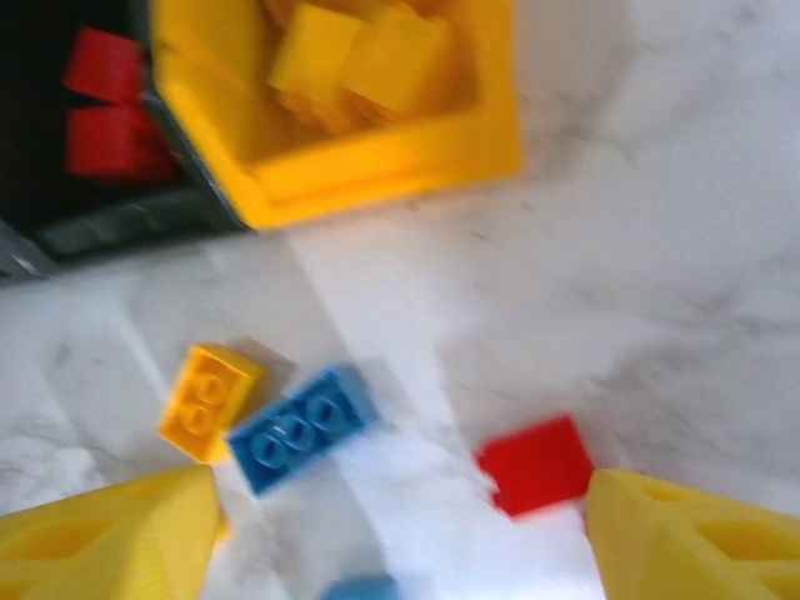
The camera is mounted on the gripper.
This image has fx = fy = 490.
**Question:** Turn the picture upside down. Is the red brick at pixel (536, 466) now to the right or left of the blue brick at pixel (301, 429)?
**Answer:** Left.

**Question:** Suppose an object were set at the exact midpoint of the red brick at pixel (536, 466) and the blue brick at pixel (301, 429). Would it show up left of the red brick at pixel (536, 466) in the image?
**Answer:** Yes.

